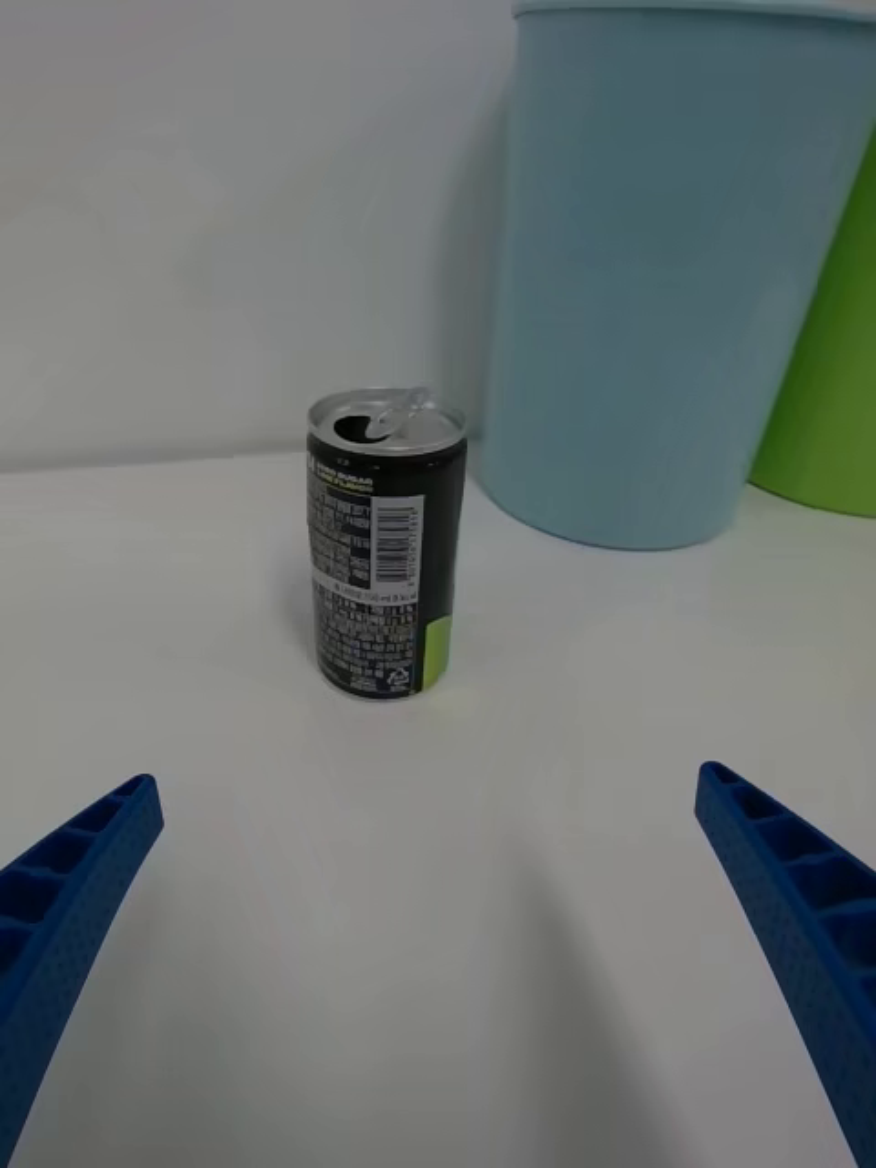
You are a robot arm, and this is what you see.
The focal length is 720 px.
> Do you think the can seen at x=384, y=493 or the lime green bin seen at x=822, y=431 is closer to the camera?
Should be the can.
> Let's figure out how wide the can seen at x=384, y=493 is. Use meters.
Probably around 0.049 meters.
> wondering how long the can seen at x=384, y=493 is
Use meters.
0.113 meters or so.
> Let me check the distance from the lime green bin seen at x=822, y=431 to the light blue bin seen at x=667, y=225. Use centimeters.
About 18.3 centimeters apart.
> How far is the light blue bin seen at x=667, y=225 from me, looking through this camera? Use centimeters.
28.5 centimeters or so.
